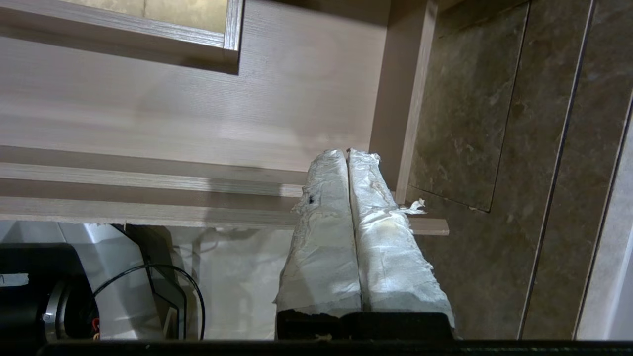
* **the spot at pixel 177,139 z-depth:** 488 millimetres.
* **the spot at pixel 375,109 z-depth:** 554 millimetres.
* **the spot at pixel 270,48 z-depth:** 495 millimetres.
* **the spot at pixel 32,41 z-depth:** 411 millimetres.
